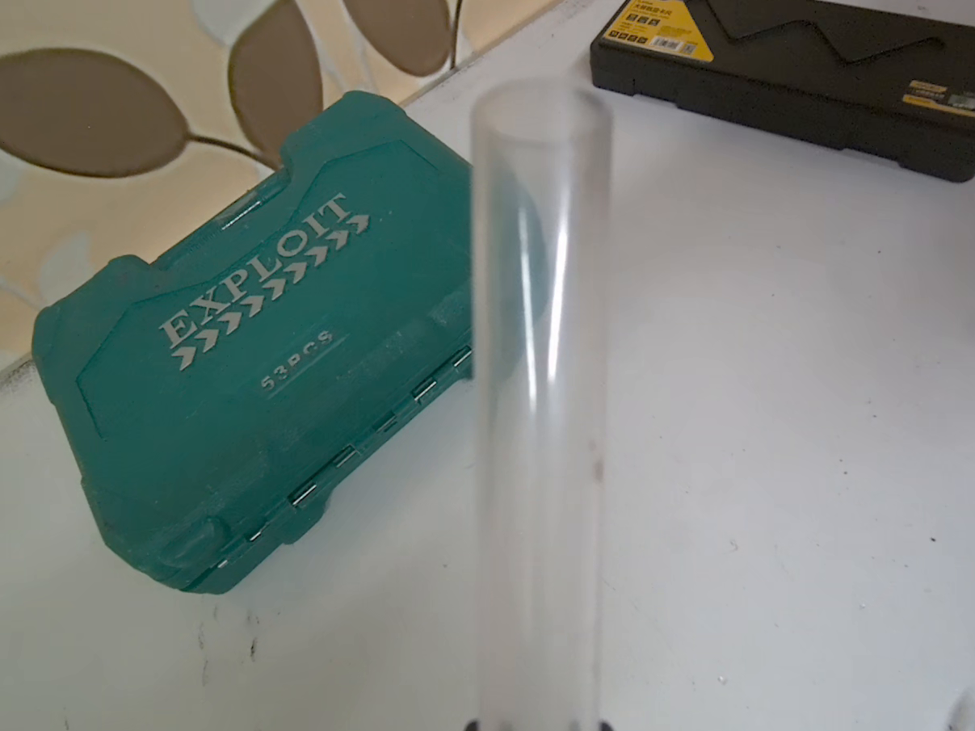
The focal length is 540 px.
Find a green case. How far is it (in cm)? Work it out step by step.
Position in the image: (237, 363)
Opposite edges: (83, 487), (469, 209)
Span in the image = sqrt((469 - 83)^2 + (487 - 209)^2) = 476 px
True span: about 21.4 cm
Distance from the camera = focal length * true span / span in the image = 540 * 21.4 / 476 = 24.3 cm
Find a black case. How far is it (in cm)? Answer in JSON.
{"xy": [899, 87], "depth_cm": 30.1}
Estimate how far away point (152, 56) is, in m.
0.332
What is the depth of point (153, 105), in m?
0.347
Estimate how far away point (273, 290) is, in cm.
27.3
